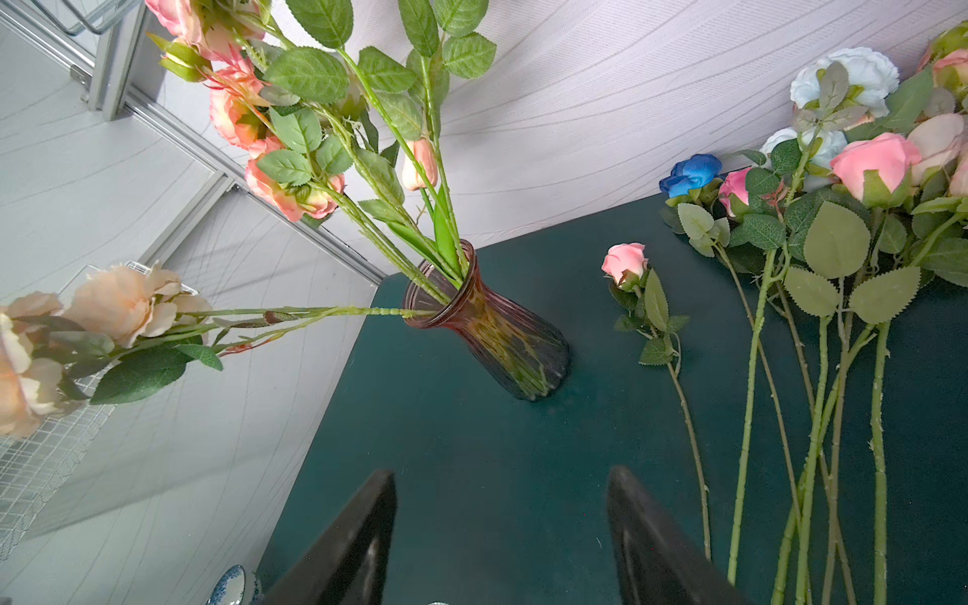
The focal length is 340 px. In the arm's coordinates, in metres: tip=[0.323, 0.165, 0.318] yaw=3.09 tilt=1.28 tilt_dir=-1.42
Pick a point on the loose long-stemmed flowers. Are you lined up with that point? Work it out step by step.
Loose long-stemmed flowers: at (835, 238)
Going straight down, the gripper lands at: (706, 579)
Error right in the picture: about 0.199 m
Error up in the picture: about 0.208 m
Picture right, in the arm's axes = (cos(yaw), sin(yaw)) = (cos(3.09), sin(3.09)) = (-0.999, 0.052)
Picture up, in the arm's axes = (-sin(yaw), cos(yaw)) = (-0.052, -0.999)
Move = error right * picture right + error up * picture up = 0.199 * (-0.999, 0.052) + 0.208 * (-0.052, -0.999) = (-0.210, -0.197) m
Goal = tip + move = (0.323, 0.165) + (-0.210, -0.197) = (0.113, -0.032) m
Distance to move = sqrt((-0.210)^2 + (-0.197)^2) = 0.288 m
Lined up (within 0.02 m)? 0.288 >= 0.02, so no
